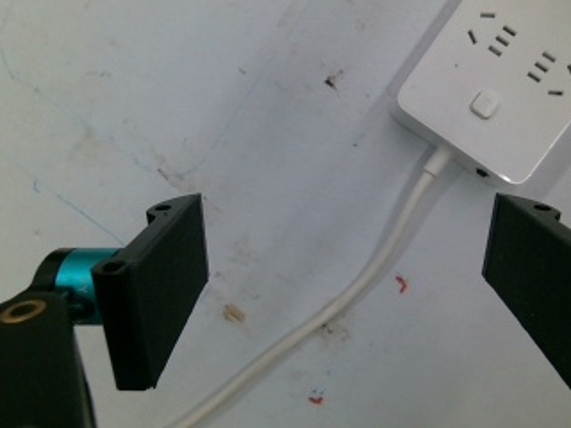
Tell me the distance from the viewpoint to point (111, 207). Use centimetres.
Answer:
Approximately 27.5cm.
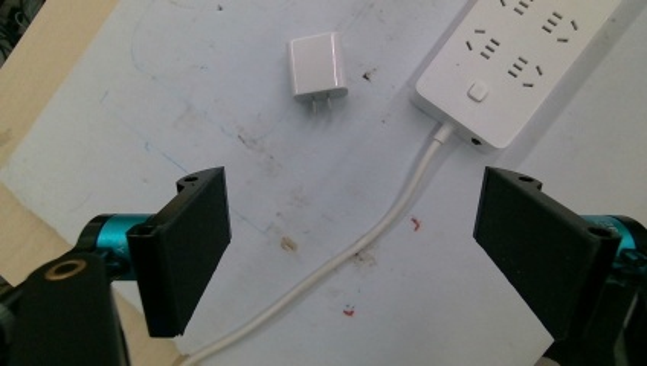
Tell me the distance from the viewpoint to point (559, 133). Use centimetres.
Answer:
Approximately 27.4cm.
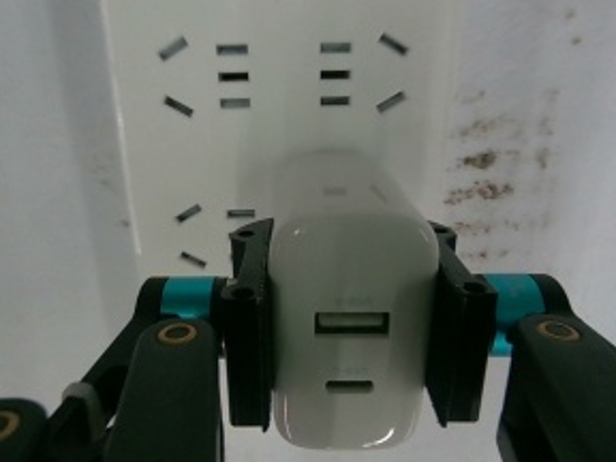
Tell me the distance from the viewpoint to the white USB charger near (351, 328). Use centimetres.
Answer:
Approximately 8.5cm.
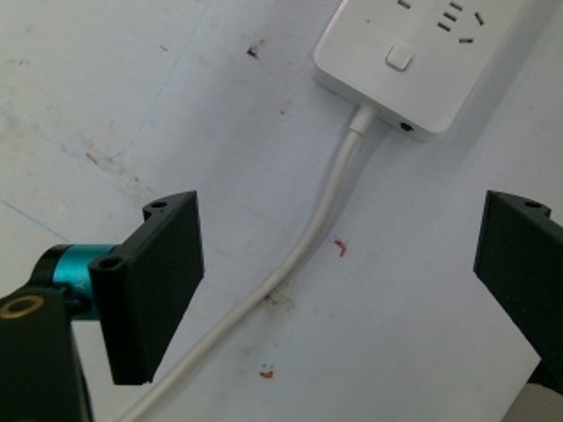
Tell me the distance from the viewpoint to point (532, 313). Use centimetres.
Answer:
Approximately 8.4cm.
